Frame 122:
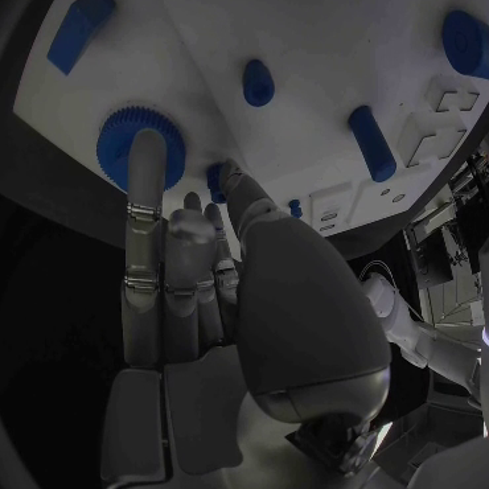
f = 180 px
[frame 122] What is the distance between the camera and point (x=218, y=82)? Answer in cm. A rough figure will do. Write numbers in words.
seven centimetres

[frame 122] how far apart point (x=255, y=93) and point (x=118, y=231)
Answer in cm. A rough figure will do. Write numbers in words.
twenty-four centimetres

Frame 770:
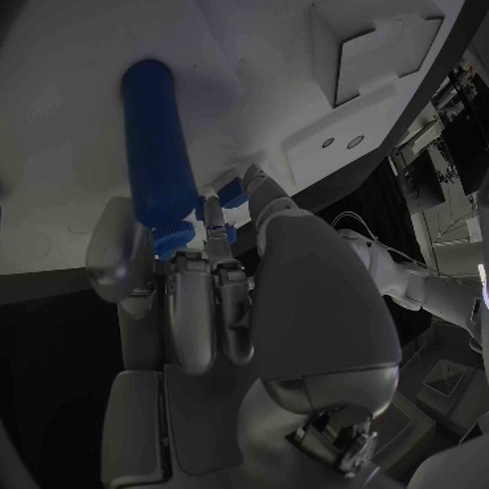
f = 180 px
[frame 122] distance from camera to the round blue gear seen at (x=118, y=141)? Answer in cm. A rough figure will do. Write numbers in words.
eight centimetres

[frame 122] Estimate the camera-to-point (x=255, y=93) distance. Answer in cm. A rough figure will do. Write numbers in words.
six centimetres

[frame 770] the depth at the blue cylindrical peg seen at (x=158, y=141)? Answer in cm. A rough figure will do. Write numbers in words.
three centimetres

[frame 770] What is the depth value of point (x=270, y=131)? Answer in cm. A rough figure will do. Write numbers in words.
twelve centimetres

